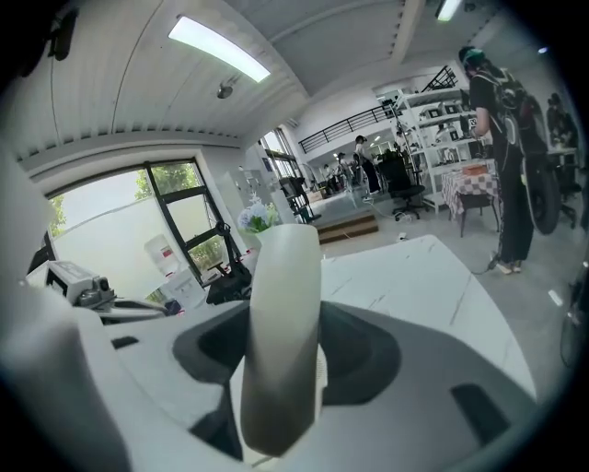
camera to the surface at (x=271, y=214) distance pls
1.5 ft
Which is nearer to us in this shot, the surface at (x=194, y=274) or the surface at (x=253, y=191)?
The surface at (x=194, y=274)
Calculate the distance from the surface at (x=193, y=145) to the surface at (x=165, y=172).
2.4 ft
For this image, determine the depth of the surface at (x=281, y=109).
7.3 ft
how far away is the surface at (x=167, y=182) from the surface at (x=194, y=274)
5.2 ft
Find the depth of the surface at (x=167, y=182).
5.9 ft
